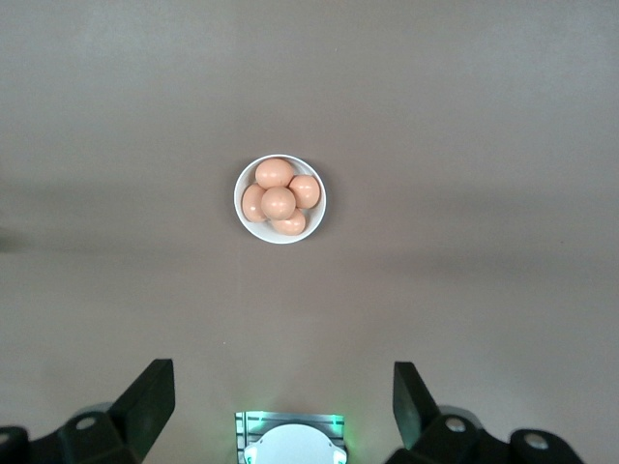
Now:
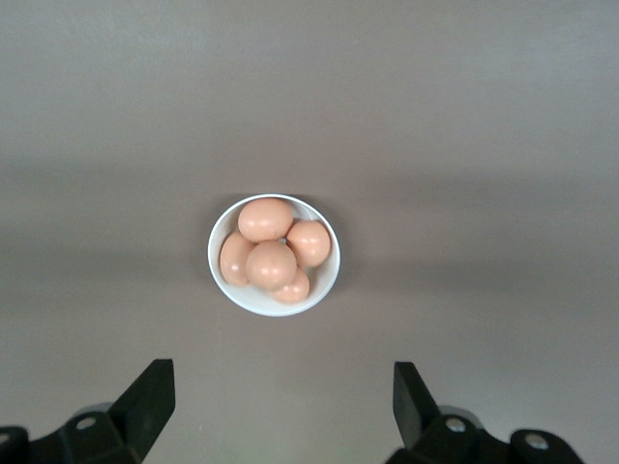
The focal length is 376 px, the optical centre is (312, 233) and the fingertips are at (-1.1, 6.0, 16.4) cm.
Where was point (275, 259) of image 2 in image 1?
[281, 196]
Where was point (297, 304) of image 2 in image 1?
[296, 235]
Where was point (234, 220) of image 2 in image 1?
[252, 175]
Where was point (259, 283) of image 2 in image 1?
[270, 214]
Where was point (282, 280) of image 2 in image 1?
[286, 212]
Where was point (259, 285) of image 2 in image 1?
[270, 216]
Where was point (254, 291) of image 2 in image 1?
[266, 227]
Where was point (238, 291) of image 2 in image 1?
[254, 226]
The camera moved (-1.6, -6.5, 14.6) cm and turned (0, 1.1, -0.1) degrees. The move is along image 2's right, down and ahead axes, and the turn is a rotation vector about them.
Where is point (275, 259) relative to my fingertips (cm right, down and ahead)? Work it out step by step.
Same point in image 1: (281, 196)
Lens distortion: small
Corrected for the turn = (281, 196) rotated by (0, -1.1, 0.1) degrees = (274, 196)
Shift in y = 196 - 259 = -63 px
Pixels from centre = 196 - 233 = -37 px
Depth = (focal length * move down - pixels from centre * move ahead) / shift = (376 * (-6.5) - (-37) * 14.6) / (-63) = (-2444 - (-540.2)) / (-63) = -1903.8 / (-63) = 30.2 cm
Right of the camera = (x - centre x) * depth / focal length = (275 - 312) * 30.2 / 376 = -3.0 cm
Down from the camera = (y - centre y) * depth / focal length = (259 - 233) * 30.2 / 376 = 2.1 cm
From the fingertips = (right, down, depth) - fingertips = (-3.0, 2.1, 30.2) - (-1.1, 6.0, 16.4) = (-1.9, -3.9, 13.8) cm
If I closed now, would that point be between the fingertips? no
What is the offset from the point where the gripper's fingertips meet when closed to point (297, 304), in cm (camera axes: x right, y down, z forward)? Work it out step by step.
Same point in image 1: (296, 235)
Lens distortion: small
Corrected for the turn = (296, 235) rotated by (0, -1.1, 0.1) degrees = (289, 235)
Shift in y = 235 - 304 = -69 px
Pixels from centre = 235 - 233 = 2 px
Depth = (focal length * move down - pixels from centre * move ahead) / shift = (376 * (-6.5) - 2 * 14.6) / (-69) = (-2444 - 29.2) / (-69) = -2473.2 / (-69) = 35.8 cm
Right of the camera = (x - centre x) * depth / focal length = (297 - 312) * 35.8 / 376 = -1.4 cm
Down from the camera = (y - centre y) * depth / focal length = (304 - 233) * 35.8 / 376 = 6.8 cm
From the fingertips = (right, down, depth) - fingertips = (-1.4, 6.8, 35.8) - (-1.1, 6.0, 16.4) = (-0.3, 0.8, 19.4) cm
If I closed now, would that point be between the fingertips? no
